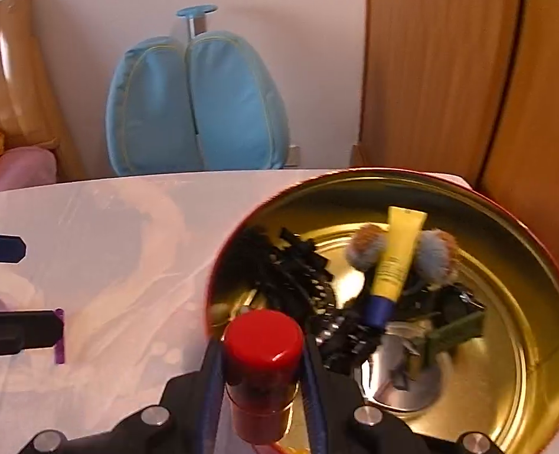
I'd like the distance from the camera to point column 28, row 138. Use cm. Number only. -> 105.3
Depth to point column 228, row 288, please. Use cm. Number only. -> 26.9
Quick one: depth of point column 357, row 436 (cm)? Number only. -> 6.8
